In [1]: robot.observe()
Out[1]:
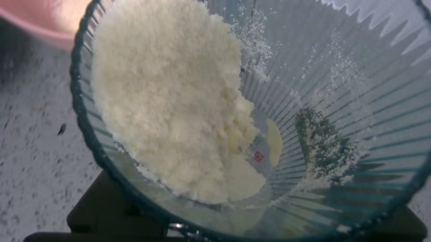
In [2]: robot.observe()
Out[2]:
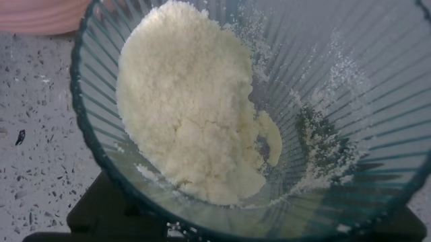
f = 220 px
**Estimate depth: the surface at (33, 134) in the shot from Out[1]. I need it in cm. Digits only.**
18.9

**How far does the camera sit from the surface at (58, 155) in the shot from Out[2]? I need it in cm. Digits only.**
15.3

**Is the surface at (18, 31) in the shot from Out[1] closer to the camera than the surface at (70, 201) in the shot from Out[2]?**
No

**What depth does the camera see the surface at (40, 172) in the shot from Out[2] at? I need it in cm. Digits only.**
15.0

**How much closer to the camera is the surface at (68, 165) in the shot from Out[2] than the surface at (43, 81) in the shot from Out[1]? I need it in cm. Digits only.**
4.7

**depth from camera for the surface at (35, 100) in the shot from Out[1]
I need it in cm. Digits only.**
19.5

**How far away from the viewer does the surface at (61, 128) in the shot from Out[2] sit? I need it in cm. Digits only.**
15.7

